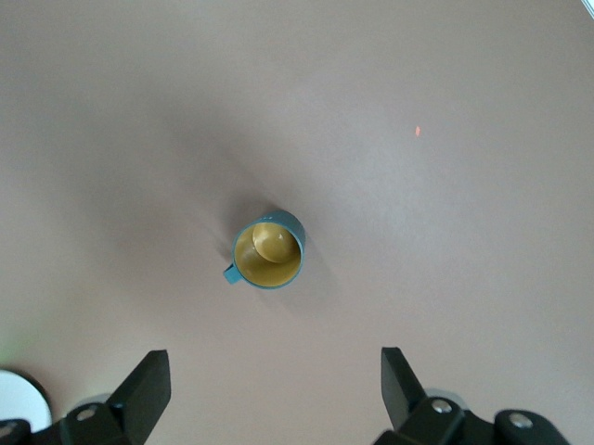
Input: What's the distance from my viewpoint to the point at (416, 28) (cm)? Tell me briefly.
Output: 43.9 centimeters, roughly.
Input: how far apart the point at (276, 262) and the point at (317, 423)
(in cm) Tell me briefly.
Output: Roughly 26.1 centimeters in a straight line.
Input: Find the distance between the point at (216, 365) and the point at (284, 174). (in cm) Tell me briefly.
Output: Approximately 30.2 centimeters.
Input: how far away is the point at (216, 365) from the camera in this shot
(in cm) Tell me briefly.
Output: About 53.5 centimeters from the camera.
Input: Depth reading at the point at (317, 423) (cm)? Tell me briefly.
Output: About 53.9 centimeters.
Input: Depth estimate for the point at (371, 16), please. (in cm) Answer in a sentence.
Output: I'd say 44.0 centimeters.
